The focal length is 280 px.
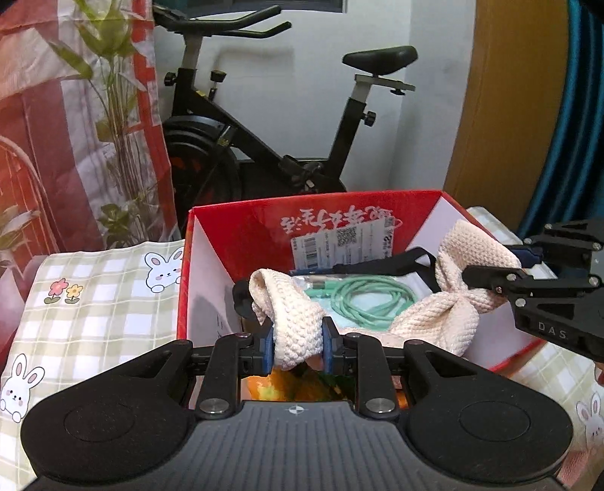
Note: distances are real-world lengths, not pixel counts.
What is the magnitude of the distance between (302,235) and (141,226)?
0.63 m

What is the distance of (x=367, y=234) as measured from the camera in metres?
0.34

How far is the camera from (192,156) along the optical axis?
0.93 m

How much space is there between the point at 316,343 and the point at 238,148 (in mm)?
952

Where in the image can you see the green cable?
(362,298)

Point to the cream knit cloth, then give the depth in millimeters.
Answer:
(434,321), 182 millimeters

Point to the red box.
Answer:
(242, 223)

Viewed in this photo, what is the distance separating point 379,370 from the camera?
7.7 centimetres

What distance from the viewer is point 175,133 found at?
0.87 meters

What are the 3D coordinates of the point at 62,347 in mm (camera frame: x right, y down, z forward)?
(-306, 119, 258)

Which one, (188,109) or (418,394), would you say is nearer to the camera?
(418,394)

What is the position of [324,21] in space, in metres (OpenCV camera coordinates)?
(0.109, -0.949, 0.846)

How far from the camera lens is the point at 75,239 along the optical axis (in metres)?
0.47

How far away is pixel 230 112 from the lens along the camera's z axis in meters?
1.10

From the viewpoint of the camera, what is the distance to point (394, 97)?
1035 millimetres

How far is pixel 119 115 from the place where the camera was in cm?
54.8

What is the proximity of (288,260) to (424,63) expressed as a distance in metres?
0.99

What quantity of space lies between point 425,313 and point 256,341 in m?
0.13

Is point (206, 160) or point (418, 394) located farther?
point (206, 160)

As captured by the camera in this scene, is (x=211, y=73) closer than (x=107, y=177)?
No
